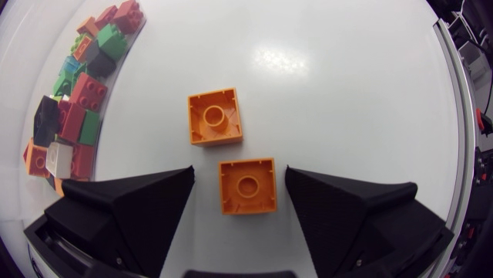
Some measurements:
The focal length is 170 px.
Q1. To list the green brick seen at (112, 42) after the orange duplo brick seen at (247, 176) when naming things across the image from one edge to the other, which edge, left or right, do you begin at?
A1. Right

Q2. To help someone find the green brick seen at (112, 42), should I tell them to look left of the orange duplo brick seen at (247, 176) in the image?
A2. Yes

